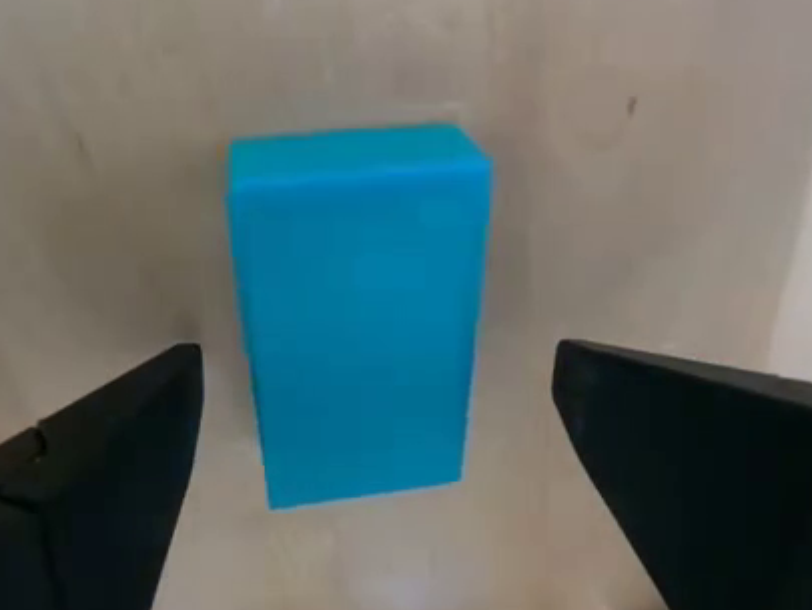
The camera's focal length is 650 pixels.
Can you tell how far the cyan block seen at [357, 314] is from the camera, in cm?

About 9.2 centimetres.

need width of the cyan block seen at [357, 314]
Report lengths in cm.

It's about 3.4 centimetres across.

